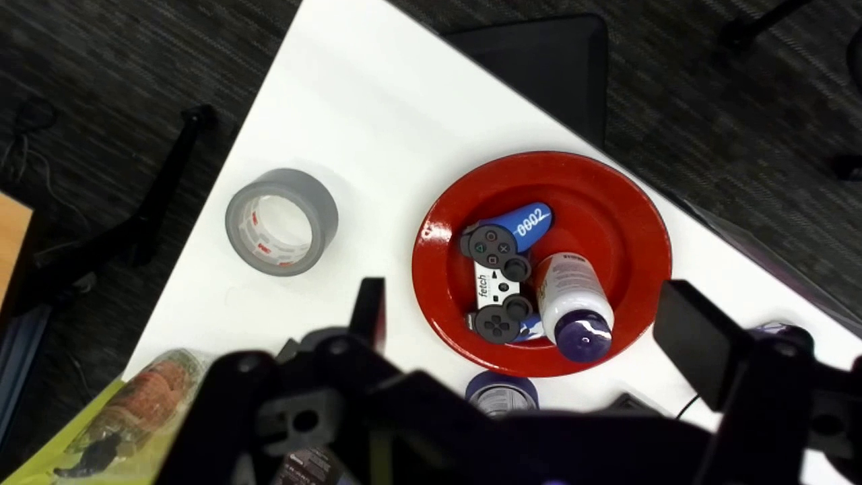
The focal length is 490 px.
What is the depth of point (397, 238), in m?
0.533
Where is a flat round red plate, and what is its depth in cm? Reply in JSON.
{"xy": [606, 195], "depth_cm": 48.4}
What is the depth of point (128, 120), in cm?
131.2
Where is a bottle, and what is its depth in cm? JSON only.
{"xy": [572, 289], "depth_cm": 45.5}
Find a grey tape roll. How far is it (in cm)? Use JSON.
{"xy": [283, 221], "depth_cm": 53.9}
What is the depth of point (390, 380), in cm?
9.5
